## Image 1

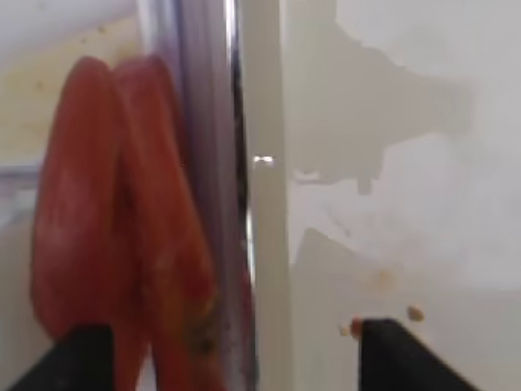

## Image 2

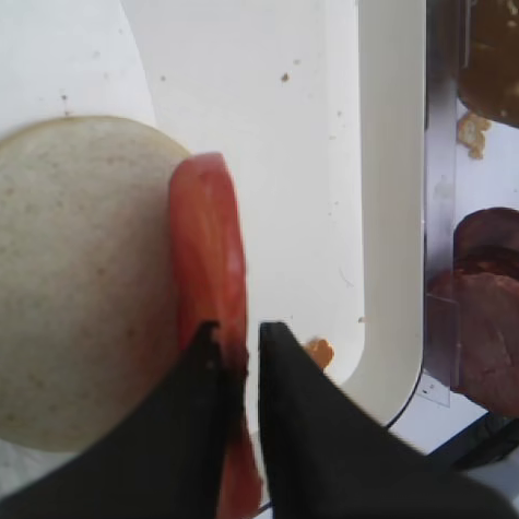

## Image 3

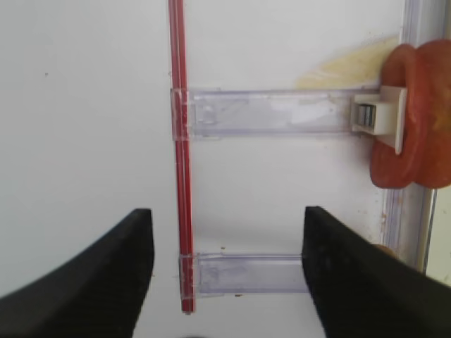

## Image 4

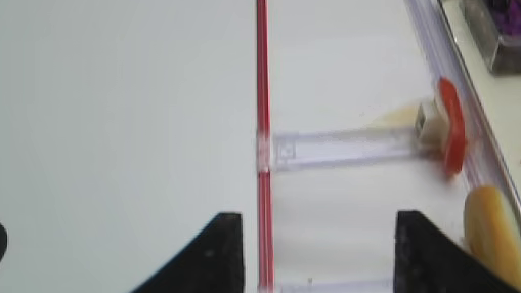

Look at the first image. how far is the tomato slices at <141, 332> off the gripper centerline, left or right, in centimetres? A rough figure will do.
Left 2 cm.
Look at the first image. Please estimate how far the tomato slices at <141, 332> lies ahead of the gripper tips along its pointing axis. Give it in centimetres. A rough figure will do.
3 cm.
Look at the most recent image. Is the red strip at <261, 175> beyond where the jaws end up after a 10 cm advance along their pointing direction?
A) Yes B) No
A)
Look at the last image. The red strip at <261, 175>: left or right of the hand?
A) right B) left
B)
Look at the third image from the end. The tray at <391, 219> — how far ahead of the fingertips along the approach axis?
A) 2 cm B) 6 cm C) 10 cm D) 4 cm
C)
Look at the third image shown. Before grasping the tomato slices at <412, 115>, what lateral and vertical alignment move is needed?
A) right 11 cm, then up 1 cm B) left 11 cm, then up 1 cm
A)
